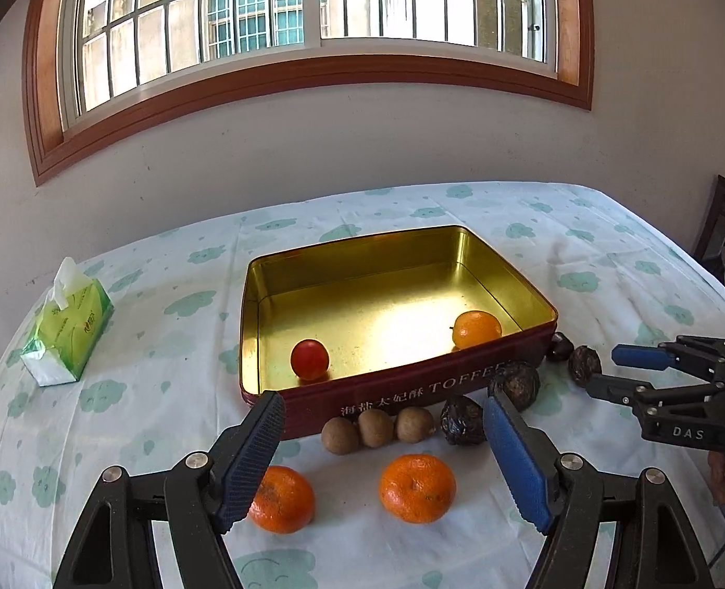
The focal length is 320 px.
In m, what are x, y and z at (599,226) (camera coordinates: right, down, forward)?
(0.441, -0.135, 0.472)

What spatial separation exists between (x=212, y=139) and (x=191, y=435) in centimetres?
60.7

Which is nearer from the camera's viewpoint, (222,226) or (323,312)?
(323,312)

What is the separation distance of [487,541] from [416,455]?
0.071m

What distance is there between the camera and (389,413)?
21.2cm

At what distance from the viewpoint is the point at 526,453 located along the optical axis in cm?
7.3

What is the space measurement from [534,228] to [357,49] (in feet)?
1.899

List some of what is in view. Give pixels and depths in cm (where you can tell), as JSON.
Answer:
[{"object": "table", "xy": [616, 271], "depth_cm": 34.8}, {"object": "orange", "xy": [477, 329], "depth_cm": 24.6}, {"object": "gold-lined tin", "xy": [497, 276], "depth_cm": 30.0}, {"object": "red tomato", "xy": [309, 359], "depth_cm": 23.4}, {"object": "green tissue pack", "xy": [66, 323]}]

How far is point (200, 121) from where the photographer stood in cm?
54.7

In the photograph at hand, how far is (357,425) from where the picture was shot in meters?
0.193

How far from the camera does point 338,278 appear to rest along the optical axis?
352 mm

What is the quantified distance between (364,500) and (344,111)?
68.2 centimetres

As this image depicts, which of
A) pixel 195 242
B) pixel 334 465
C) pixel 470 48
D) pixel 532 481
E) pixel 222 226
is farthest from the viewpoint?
pixel 470 48

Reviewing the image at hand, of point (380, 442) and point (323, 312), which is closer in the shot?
point (380, 442)

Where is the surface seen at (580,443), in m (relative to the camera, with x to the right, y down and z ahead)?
(0.156, 0.107, 0.173)

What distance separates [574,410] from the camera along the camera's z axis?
0.196 metres

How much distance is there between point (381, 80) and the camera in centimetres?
57.5

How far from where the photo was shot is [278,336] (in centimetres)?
29.0
